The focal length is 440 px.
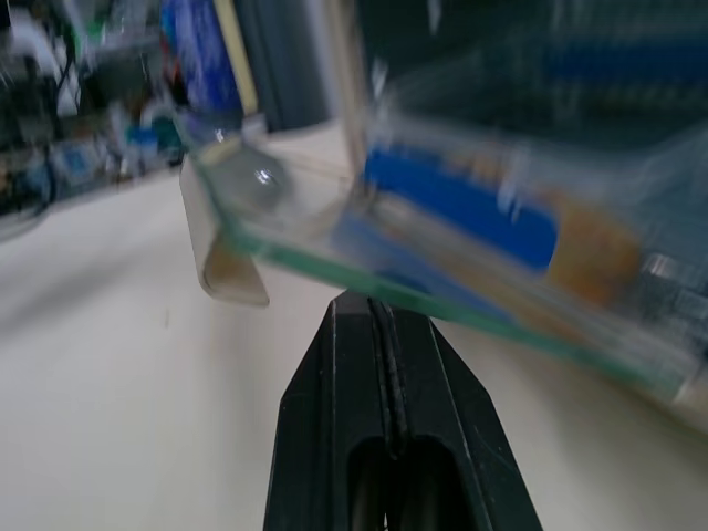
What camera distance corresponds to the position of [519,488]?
57 millimetres

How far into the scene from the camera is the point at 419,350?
0.068 m

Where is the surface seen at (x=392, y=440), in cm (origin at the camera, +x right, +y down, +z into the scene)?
(0.6, 2.3, 5.8)

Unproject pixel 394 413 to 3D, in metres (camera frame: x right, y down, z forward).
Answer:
(0.006, 0.020, 0.059)

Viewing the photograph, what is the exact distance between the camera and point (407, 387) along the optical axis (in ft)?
0.204

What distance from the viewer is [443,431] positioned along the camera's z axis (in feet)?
0.190

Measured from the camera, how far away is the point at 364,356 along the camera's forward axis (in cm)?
6.6

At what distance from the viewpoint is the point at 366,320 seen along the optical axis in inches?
2.89

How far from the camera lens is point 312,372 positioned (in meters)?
0.065

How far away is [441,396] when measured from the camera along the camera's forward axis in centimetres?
6.2

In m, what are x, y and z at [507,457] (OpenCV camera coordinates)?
(0.022, 0.026, 0.059)

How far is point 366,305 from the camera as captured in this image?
7.7 cm
